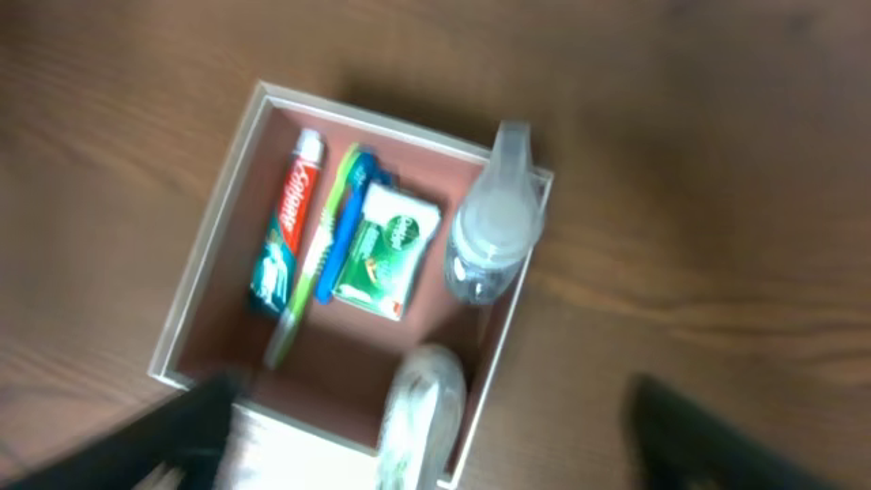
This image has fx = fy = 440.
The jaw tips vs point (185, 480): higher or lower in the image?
higher
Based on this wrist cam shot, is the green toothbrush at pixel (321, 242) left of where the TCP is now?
yes
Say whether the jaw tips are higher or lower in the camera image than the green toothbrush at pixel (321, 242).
lower
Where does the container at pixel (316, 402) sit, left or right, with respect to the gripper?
left
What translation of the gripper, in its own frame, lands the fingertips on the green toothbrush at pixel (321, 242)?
8.7 cm to the left, 7.2 cm down and 24.1 cm forward
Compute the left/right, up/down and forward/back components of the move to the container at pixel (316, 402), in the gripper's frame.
8.5 cm to the left, 16.8 cm down and 17.2 cm forward
